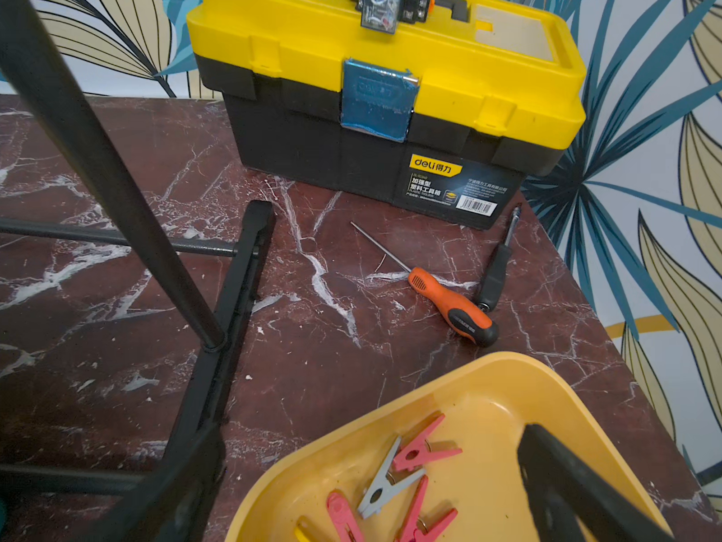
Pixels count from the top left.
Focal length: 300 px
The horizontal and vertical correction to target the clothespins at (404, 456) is 2.6 cm right and 13.6 cm down.
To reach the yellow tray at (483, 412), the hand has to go right.
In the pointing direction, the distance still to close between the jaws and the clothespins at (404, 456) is 8.5 cm.
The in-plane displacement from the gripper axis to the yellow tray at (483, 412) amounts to 9.8 cm right and 13.6 cm down.
